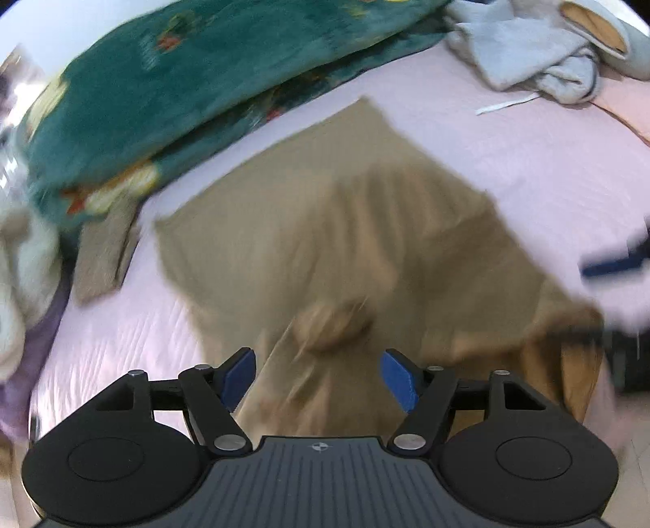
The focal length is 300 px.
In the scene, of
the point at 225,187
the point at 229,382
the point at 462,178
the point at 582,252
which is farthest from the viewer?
the point at 225,187

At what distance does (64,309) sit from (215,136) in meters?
0.550

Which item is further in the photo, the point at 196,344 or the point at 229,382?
the point at 196,344

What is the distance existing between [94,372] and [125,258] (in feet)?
0.747

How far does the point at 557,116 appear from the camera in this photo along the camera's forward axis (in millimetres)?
360

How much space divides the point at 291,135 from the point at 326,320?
1.258 feet

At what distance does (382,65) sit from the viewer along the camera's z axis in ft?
1.929

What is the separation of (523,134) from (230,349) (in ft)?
1.724

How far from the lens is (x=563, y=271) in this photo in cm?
26.1

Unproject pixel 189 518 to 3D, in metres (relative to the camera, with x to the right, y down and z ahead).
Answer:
(-0.022, 0.040, 0.037)

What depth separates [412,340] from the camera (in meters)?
0.280

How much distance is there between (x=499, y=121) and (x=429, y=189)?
0.722 feet

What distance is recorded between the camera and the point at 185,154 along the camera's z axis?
0.576 m

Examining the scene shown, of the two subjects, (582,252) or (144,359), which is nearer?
(582,252)

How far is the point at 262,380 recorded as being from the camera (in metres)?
0.304

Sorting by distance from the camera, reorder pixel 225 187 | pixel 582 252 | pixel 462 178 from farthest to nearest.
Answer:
pixel 225 187
pixel 462 178
pixel 582 252

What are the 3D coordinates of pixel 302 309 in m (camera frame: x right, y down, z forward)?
(-0.021, 0.029, 0.334)

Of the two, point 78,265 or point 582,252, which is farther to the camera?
point 78,265

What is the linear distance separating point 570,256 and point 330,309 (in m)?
0.286

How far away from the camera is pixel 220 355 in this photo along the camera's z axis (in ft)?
1.100

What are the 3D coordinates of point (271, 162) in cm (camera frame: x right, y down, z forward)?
(-8.8, -20.7, 49.6)

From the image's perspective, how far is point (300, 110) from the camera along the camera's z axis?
0.574m

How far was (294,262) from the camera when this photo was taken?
0.371 meters
